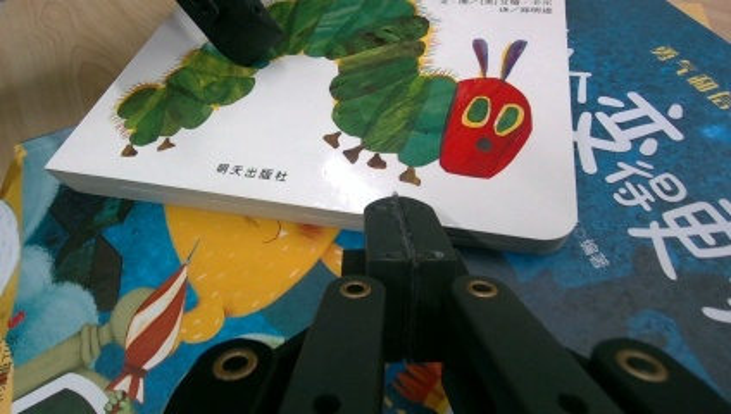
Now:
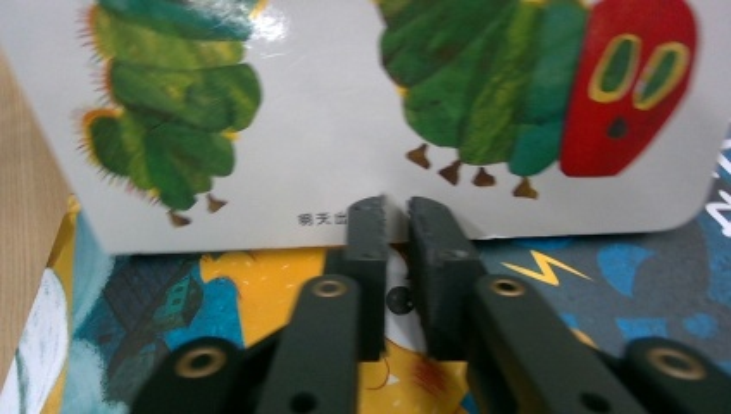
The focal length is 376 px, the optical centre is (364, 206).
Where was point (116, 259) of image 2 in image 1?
[60, 185]
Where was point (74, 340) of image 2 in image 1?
[26, 246]
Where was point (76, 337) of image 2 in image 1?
[27, 244]
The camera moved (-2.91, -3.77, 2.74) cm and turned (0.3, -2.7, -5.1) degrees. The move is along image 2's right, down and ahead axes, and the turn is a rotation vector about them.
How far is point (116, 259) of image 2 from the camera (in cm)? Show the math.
In image 1: (60, 185)
Lens distortion: small
With the camera's turn undone = (60, 185) rotated by (-0.3, 2.7, 5.1) degrees = (91, 162)
Disparity in y = 162 − 259 = -97 px
Pixels from centre = 162 − 206 = -44 px
Depth = (focal length × move down − pixels from centre × move ahead) ÷ disparity = (376 × (-3.77) − (-44) × 2.74) ÷ (-97) = (-1417.52 − (-120.56)) ÷ (-97) = -1296.96 ÷ (-97) = 13.4 cm
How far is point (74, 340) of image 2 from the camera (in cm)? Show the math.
In image 1: (26, 246)
Lens distortion: small
With the camera's turn undone = (26, 246) rotated by (-0.3, 2.7, 5.1) degrees = (54, 218)
Disparity in y = 218 − 340 = -122 px
Pixels from centre = 218 − 206 = 12 px
Depth = (focal length × move down − pixels from centre × move ahead) ÷ disparity = (376 × (-3.77) − 12 × 2.74) ÷ (-122) = (-1417.52 − 32.88) ÷ (-122) = -1450.4 ÷ (-122) = 11.9 cm
